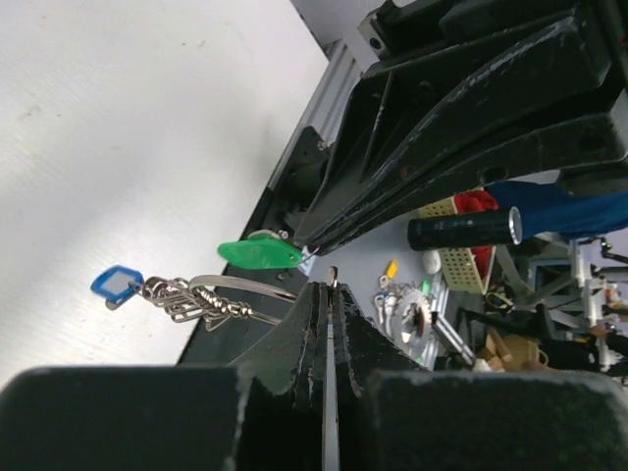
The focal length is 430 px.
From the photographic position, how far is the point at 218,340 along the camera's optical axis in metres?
0.48

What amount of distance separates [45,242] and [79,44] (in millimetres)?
182

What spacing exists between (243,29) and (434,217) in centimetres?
48.7

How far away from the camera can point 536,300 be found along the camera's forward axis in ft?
8.67

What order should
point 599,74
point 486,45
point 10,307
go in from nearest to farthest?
point 599,74, point 486,45, point 10,307

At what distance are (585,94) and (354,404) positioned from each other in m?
0.13

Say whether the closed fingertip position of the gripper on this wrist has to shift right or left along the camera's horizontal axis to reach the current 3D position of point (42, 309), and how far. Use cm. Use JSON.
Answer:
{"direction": "left", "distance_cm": 22.6}

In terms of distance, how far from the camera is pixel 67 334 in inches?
14.38

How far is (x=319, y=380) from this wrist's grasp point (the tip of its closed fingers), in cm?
7.5

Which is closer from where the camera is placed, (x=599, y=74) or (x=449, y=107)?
(x=599, y=74)

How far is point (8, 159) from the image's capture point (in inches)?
13.58

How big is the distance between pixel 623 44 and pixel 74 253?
39.9 centimetres

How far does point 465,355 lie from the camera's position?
0.98 m

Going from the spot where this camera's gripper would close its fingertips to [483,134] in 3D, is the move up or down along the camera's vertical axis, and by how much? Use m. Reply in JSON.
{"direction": "up", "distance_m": 0.055}

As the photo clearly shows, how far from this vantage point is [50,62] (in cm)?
37.4

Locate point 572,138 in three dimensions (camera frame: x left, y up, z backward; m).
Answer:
(-0.085, 0.032, -0.135)

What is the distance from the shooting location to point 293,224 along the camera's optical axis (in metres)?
0.58

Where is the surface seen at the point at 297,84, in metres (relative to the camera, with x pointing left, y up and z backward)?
(0.023, 0.220, -0.626)

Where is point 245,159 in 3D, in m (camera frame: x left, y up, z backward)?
(0.084, 0.094, -0.536)

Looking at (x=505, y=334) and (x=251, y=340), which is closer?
(x=251, y=340)

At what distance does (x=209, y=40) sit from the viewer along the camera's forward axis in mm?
508

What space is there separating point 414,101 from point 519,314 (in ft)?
9.61

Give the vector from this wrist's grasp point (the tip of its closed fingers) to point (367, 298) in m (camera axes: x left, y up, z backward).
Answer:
(-0.086, -0.088, -0.573)

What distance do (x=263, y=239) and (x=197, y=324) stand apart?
1.015ft

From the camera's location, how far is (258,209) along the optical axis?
54.7 centimetres

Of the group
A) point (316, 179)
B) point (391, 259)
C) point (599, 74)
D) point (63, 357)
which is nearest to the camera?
point (599, 74)

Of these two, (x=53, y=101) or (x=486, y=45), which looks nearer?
(x=486, y=45)
